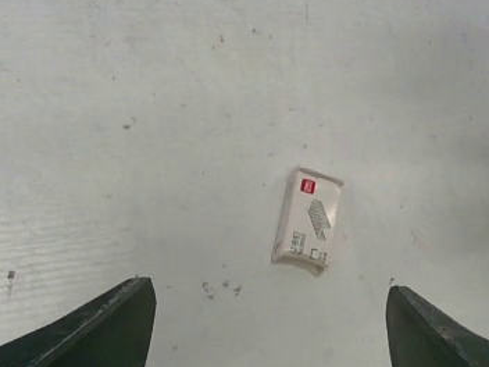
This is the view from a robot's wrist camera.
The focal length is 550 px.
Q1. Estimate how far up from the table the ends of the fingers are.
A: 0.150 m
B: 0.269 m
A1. A: 0.150 m

